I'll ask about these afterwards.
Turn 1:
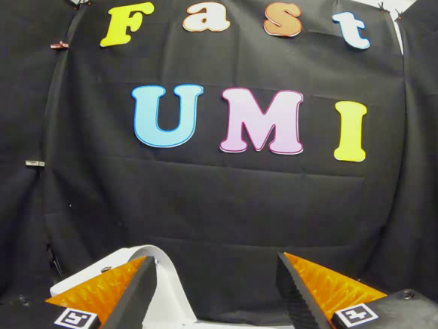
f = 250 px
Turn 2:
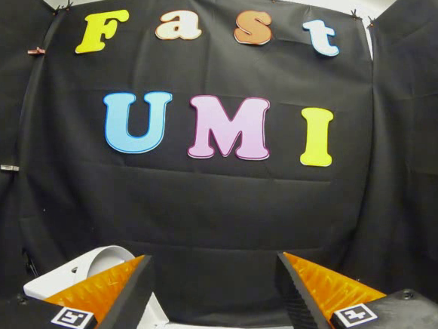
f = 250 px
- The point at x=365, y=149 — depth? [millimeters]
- 1107 mm.
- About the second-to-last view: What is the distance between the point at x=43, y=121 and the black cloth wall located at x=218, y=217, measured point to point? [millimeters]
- 1036 mm.
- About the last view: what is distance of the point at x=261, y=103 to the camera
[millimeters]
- 1114 mm.
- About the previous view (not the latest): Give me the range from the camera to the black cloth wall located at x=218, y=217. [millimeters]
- 1014 mm.
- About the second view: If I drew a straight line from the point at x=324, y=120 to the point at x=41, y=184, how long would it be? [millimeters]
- 1450 mm.
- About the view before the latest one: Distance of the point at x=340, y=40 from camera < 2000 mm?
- Yep.
